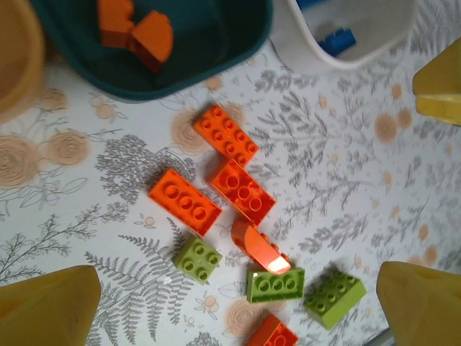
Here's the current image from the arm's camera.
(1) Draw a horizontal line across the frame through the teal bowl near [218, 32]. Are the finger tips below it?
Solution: Yes.
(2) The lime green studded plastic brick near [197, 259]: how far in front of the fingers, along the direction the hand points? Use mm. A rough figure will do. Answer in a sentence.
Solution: For the fingertips to be even with the lime green studded plastic brick near [197, 259], the arm must advance 122 mm.
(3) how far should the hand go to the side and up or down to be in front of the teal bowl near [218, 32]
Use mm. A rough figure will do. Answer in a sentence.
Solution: The alignment correction needed for the teal bowl in the tool frame is 17 mm to the left and 76 mm up.
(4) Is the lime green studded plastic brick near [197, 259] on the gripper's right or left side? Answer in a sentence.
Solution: To bring the tool in line with the lime green studded plastic brick near [197, 259], nudge it left.
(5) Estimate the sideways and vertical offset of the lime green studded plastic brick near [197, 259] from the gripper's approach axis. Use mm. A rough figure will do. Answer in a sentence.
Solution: In the tool frame, pointing the fingers straight at the lime green studded plastic brick near [197, 259] calls for a shift of 34 mm to the left and 105 mm down.
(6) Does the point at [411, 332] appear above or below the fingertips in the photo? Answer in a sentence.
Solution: The point at [411, 332] appears below the fingertips in the photo.
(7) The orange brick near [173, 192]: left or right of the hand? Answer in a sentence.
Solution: Relative to the gripper, the orange brick near [173, 192] is on the left.
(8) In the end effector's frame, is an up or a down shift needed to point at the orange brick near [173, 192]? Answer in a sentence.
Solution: For pointing at the orange brick near [173, 192], the required vertical shift in the end effector's frame is down.
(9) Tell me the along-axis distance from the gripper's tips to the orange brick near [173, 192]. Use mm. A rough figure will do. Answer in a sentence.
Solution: The along-axis distance from the fingertips to the orange brick near [173, 192] works out to 148 mm.
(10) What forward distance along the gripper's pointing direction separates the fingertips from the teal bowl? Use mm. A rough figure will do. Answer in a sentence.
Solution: In the pointing direction, the distance still to close between the jaws and the teal bowl is 235 mm.
